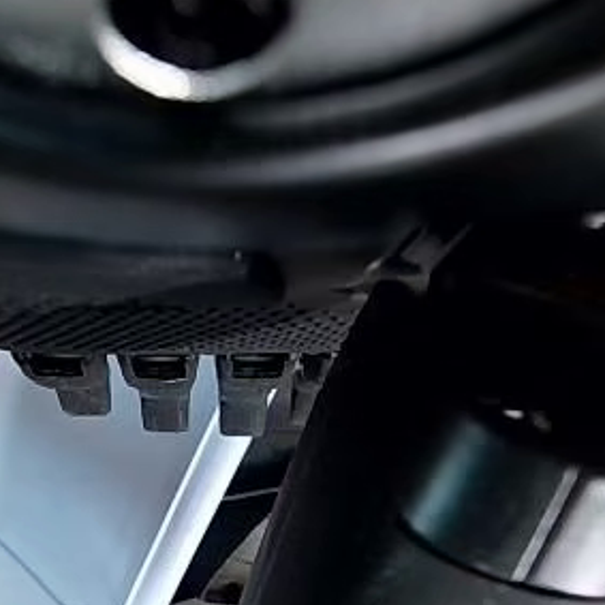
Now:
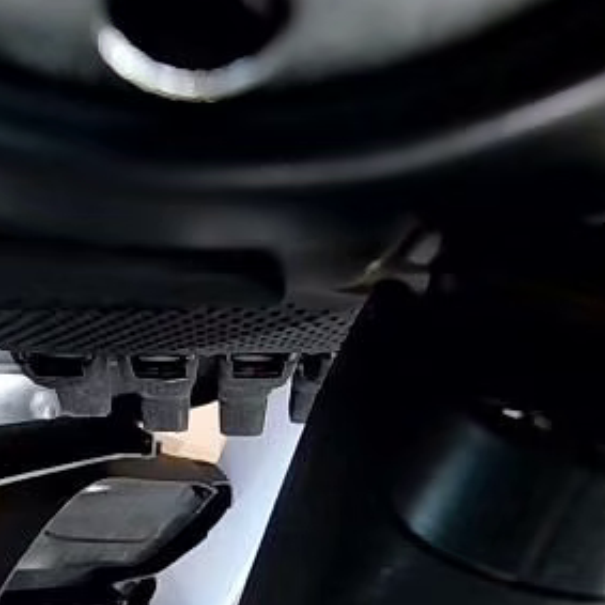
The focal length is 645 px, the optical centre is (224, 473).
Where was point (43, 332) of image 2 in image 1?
on the gripper
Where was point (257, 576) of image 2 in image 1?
on the gripper
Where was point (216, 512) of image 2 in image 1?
hidden
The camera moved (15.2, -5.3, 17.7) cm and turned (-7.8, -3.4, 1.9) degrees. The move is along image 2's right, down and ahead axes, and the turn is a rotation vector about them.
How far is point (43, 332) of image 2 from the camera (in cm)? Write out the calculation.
In image 1: it moves with the camera, so can't triangulate
Depth: about 9.8 cm
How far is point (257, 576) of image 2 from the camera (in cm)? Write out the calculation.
In image 1: it moves with the camera, so can't triangulate
Depth: about 6.4 cm
